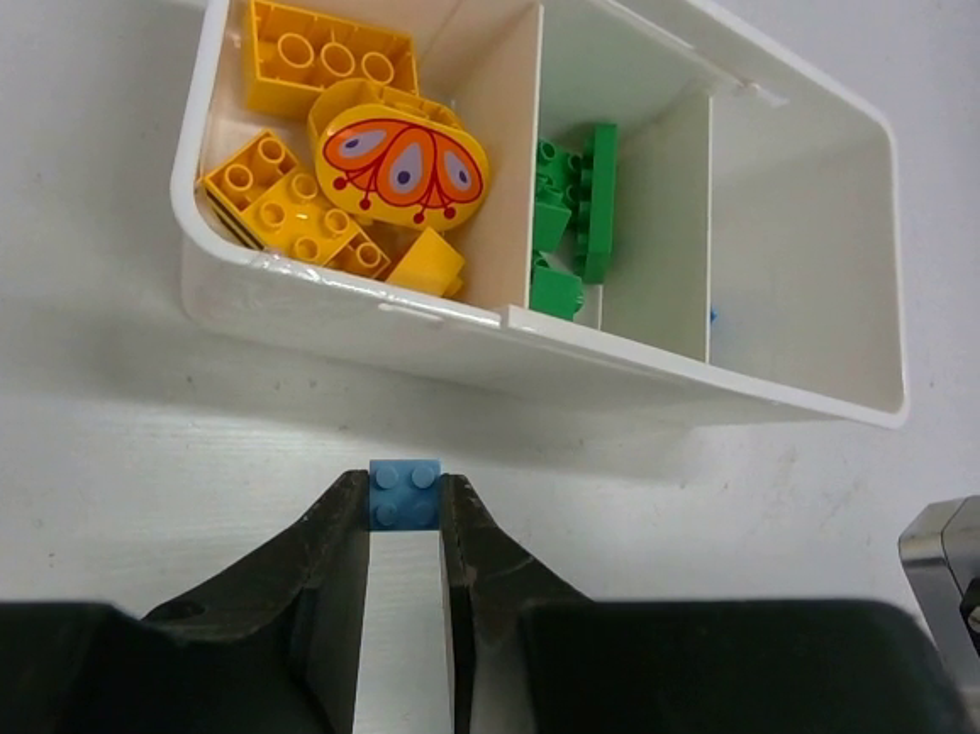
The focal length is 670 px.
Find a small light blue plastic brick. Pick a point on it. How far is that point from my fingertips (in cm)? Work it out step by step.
Where the fingertips would meet: pixel (415, 488), depth ~ 14.9 cm
Small light blue plastic brick: pixel (406, 504), depth ~ 14.7 cm
Ahead = object depth - fingertip depth = 14.7 - 14.9 = -0.2 cm
Right of the fingertips ~ -0.2 cm
Down from the fingertips ~ 0.3 cm
Distance = sqrt(ahead**2 + right**2 + down**2) = sqrt((-0.2)**2 + (-0.2)**2 + 0.3**2) = 0.4 cm
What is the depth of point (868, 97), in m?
0.474
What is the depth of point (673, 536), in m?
0.328
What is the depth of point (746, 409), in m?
0.261
